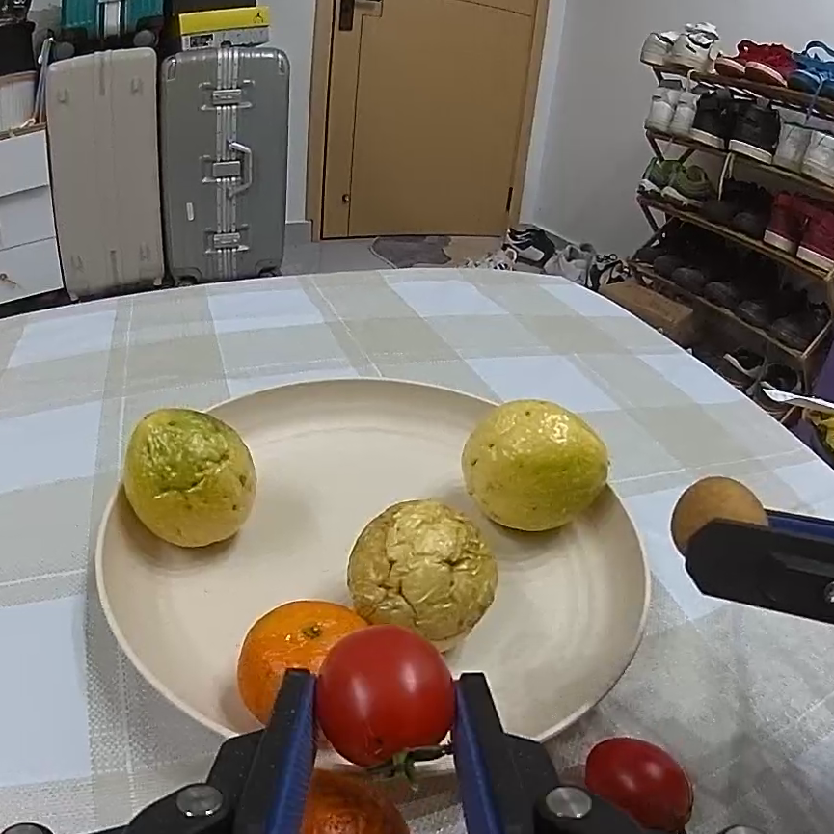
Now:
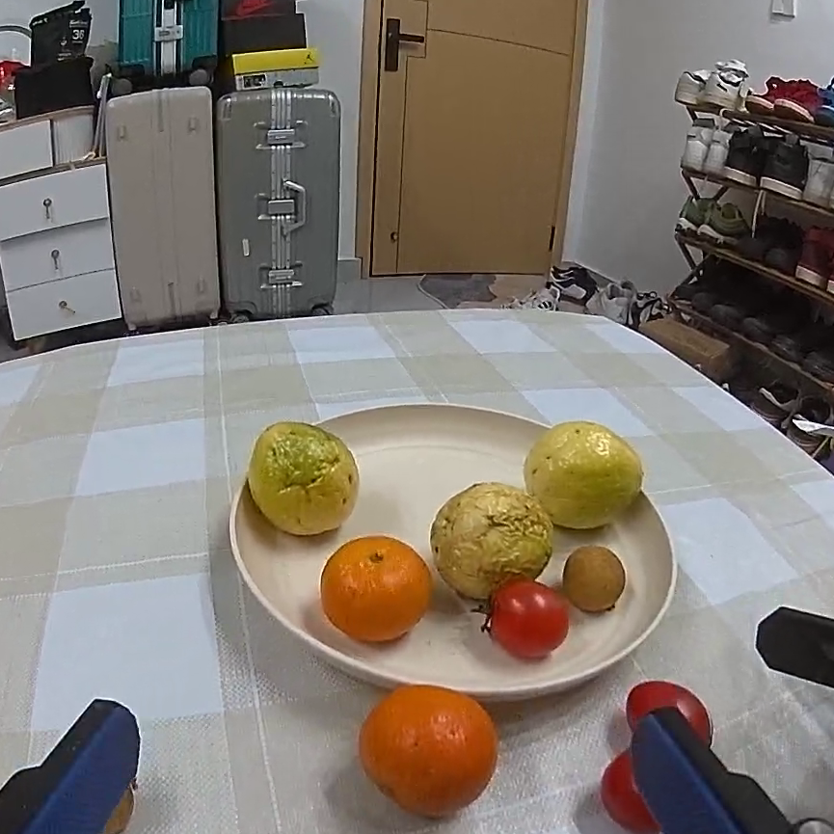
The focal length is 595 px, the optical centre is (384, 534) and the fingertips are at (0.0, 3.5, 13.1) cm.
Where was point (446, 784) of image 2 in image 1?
out of view
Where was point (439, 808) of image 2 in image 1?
out of view
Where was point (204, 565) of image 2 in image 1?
[79, 585]
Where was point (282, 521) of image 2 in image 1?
[162, 531]
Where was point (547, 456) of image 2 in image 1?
[490, 444]
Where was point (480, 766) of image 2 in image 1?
out of view
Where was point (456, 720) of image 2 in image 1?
[350, 831]
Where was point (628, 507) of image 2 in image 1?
[590, 505]
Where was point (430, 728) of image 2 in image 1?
out of view
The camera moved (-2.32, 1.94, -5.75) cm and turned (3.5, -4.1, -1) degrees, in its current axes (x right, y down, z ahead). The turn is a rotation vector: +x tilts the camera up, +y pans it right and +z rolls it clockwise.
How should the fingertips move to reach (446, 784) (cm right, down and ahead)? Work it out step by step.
Same point in image 1: out of view, so can't triangulate
Estimated depth: about 17.9 cm
Right of the camera: about 2.0 cm
Down from the camera: about 8.1 cm
From the fingertips = (right, down, depth) - fingertips = (2.0, 8.1, 17.9) - (0.0, 3.5, 13.1) = (2.0, 4.6, 4.8) cm
Would the fingertips close on that exact spot? no
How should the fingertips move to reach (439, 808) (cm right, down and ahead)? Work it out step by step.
Same point in image 1: out of view, so can't triangulate
Estimated depth: about 18.4 cm
Right of the camera: about 1.9 cm
Down from the camera: about 9.2 cm
From the fingertips = (right, down, depth) - fingertips = (1.9, 9.2, 18.4) - (0.0, 3.5, 13.1) = (1.9, 5.7, 5.3) cm
Would the fingertips close on that exact spot? no
